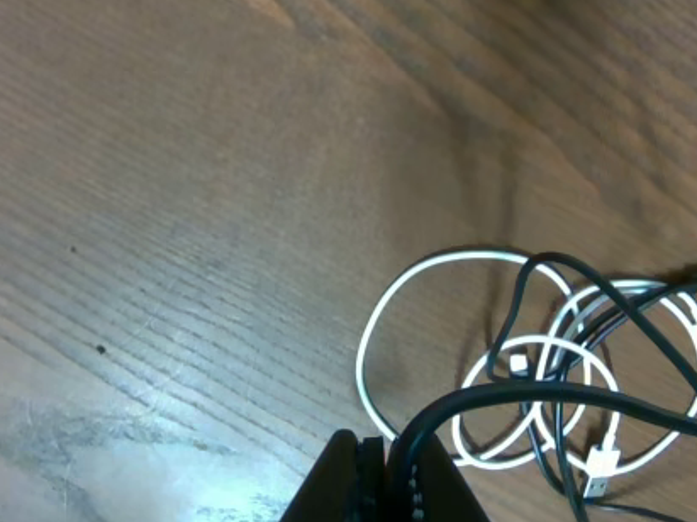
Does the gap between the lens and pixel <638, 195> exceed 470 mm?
No.
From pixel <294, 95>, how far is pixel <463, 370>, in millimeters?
147 mm.
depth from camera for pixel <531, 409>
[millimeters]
257 mm.
